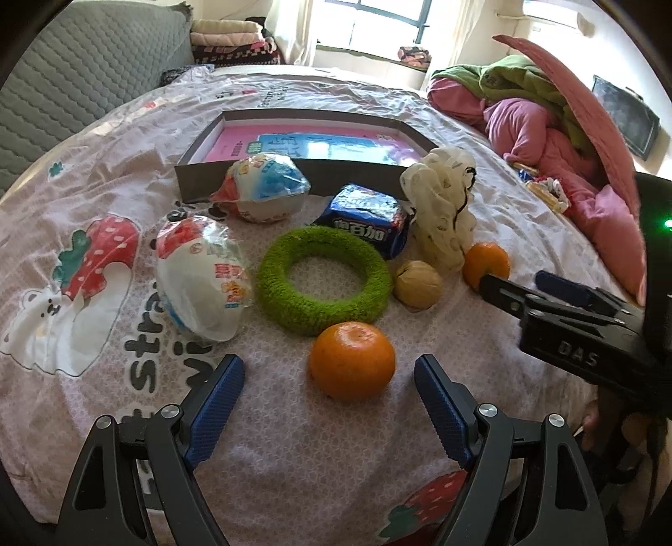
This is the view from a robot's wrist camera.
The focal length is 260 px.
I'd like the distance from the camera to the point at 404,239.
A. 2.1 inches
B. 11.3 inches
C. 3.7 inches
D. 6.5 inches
D
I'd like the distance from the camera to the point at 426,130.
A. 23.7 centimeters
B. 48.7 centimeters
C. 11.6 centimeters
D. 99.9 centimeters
B
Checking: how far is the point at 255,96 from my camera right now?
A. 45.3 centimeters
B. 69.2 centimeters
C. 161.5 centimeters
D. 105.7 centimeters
A
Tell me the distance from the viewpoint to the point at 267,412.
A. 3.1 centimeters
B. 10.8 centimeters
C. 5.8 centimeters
B
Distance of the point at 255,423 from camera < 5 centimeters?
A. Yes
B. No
B
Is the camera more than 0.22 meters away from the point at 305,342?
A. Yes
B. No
B
